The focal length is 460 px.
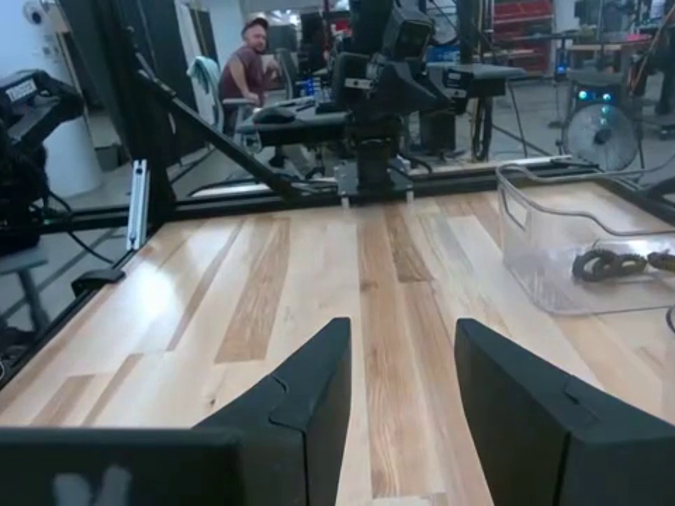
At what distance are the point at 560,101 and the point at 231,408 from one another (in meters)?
4.17

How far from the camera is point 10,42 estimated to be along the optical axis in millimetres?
3137

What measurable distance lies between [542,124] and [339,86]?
11.311 ft

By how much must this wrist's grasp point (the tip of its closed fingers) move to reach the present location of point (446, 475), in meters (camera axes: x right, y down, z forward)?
(0.050, 0.116, 0.165)

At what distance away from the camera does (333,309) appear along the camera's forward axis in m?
0.47

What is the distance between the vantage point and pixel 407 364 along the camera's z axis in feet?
1.23

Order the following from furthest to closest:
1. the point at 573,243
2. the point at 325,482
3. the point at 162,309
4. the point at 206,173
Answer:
the point at 206,173, the point at 162,309, the point at 573,243, the point at 325,482

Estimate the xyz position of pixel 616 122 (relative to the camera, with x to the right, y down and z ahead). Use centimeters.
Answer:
(204.3, -95.3, 323.5)

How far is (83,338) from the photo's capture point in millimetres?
472

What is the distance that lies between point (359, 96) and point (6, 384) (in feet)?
1.50

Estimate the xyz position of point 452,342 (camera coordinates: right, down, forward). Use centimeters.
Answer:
(10.0, 7.8, 39.4)

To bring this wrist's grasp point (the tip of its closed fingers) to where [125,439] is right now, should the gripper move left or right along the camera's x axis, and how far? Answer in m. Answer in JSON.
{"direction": "left", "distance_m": 0.033}

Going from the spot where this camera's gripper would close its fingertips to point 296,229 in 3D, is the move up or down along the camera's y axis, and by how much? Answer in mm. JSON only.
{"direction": "up", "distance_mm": 54}

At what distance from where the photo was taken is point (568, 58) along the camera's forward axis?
11.694 feet

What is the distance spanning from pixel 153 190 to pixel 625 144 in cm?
340.7

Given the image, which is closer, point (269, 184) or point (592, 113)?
point (269, 184)

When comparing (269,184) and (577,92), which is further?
(577,92)

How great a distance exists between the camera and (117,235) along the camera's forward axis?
2.459 ft

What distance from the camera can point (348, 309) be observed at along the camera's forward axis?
1.522 feet

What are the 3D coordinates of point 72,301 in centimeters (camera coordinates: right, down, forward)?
(-31.6, 5.8, 56.2)

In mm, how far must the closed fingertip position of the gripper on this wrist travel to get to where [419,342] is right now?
303

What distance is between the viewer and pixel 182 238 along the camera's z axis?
708 mm

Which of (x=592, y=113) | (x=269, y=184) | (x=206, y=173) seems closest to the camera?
(x=269, y=184)

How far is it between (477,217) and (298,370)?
2.008ft

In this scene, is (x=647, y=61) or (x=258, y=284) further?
(x=647, y=61)

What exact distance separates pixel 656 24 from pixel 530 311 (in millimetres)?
4210

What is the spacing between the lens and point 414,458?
11.35 inches
